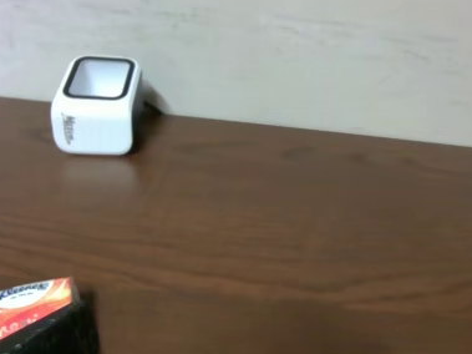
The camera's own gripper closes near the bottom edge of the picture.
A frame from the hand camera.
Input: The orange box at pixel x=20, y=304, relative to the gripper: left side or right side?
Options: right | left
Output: left
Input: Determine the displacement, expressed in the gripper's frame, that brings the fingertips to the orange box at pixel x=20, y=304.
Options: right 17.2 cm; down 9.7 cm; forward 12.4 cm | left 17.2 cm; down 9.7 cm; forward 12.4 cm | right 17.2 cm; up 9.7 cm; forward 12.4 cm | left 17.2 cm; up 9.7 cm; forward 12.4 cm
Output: left 17.2 cm; down 9.7 cm; forward 12.4 cm
